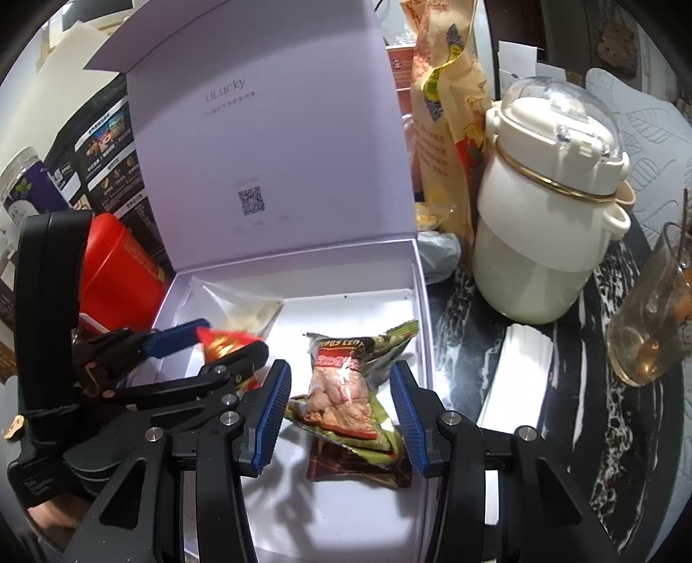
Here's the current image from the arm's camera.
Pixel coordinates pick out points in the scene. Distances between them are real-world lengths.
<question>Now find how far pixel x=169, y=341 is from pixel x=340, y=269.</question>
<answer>About 138 millimeters.</answer>
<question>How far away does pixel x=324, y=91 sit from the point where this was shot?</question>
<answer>About 129 millimeters.</answer>
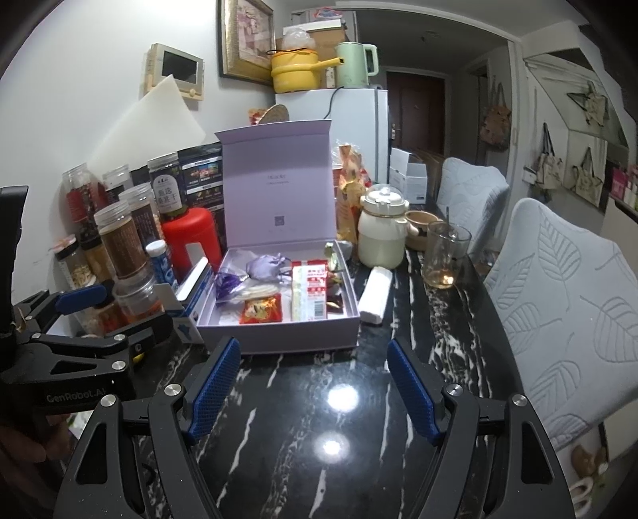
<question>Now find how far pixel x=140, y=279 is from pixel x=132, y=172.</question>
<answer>About 258 millimeters.</answer>
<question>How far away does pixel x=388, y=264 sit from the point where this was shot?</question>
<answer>About 466 millimeters.</answer>
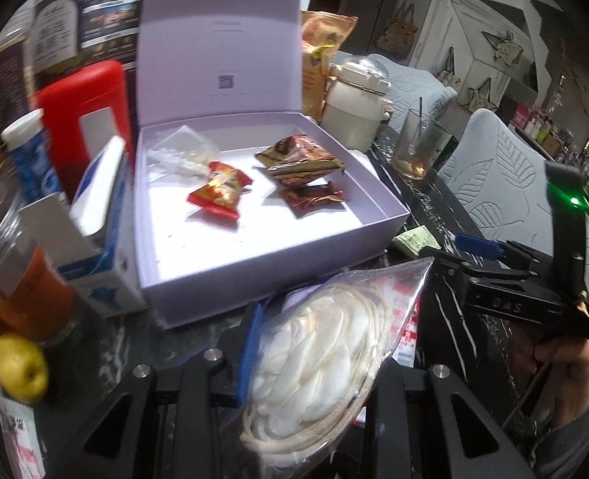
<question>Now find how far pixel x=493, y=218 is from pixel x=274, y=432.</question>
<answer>About 517 millimeters.</answer>
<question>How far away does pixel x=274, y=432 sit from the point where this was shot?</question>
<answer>About 60 millimeters.</answer>
